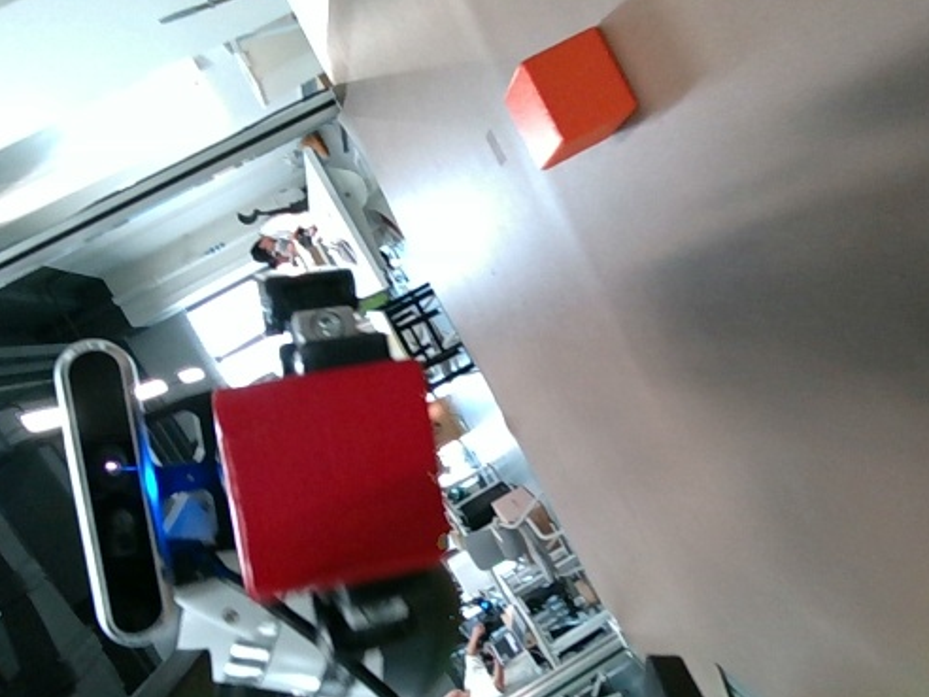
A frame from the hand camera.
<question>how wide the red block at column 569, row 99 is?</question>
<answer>It's about 0.064 metres across.</answer>
